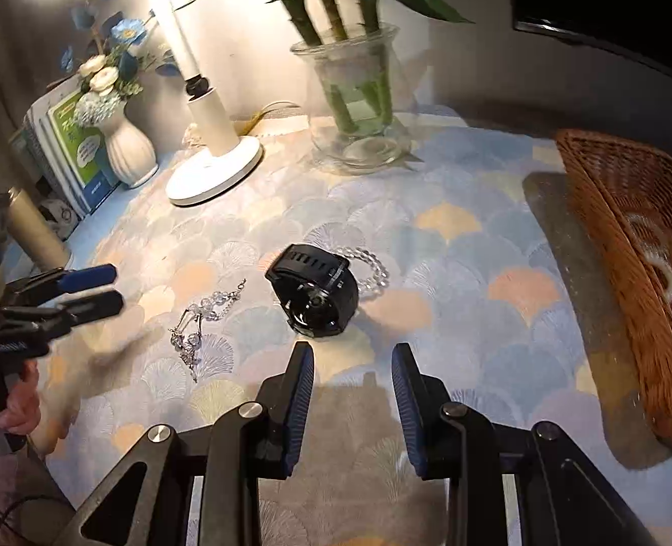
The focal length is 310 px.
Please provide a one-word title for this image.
Tabletop
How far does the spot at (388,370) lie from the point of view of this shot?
0.192m
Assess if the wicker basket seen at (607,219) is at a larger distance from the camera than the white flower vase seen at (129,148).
no
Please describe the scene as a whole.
A table covered with a pastel cloth in a scalloped pattern holds a black watch and pieces of beaded jewellery. Behind them stand a white vase of flowers, a lamp with a round white base and a clear glass vase with green stems, while a brown wicker basket sits at the right. Black gripper jaws extend into the foreground, and another gripper held by a hand is visible at the left.
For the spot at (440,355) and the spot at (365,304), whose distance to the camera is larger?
the spot at (365,304)
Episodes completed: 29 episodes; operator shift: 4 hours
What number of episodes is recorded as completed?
The number of completed episodes is 29 episodes.
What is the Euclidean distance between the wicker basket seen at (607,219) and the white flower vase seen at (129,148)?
0.688m
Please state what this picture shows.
The picture shows a black watch and beaded jewellery on a patterned tablecloth, with black gripper jaws in the foreground.
